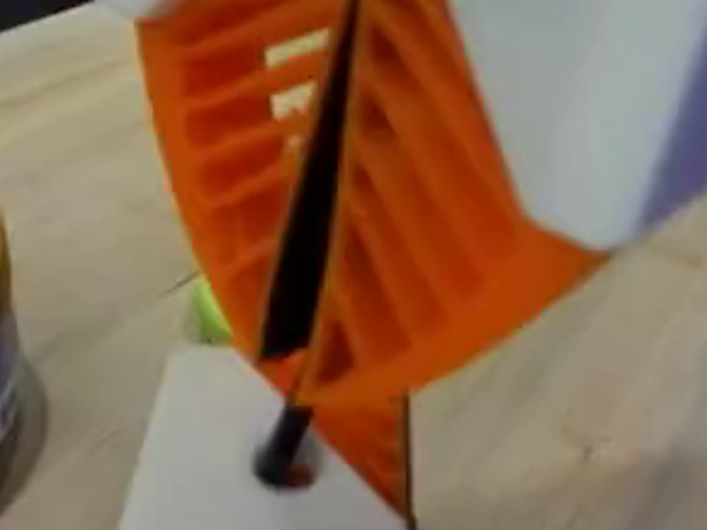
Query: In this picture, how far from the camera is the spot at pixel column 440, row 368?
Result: The spot at pixel column 440, row 368 sits about 14 cm away.
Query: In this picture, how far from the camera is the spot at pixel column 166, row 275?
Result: The spot at pixel column 166, row 275 sits about 45 cm away.
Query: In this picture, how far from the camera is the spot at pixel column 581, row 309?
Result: The spot at pixel column 581, row 309 sits about 44 cm away.
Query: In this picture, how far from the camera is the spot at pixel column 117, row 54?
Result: The spot at pixel column 117, row 54 sits about 65 cm away.
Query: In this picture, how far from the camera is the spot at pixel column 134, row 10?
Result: The spot at pixel column 134, row 10 sits about 15 cm away.
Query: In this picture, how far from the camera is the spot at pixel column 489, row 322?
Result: The spot at pixel column 489, row 322 sits about 13 cm away.
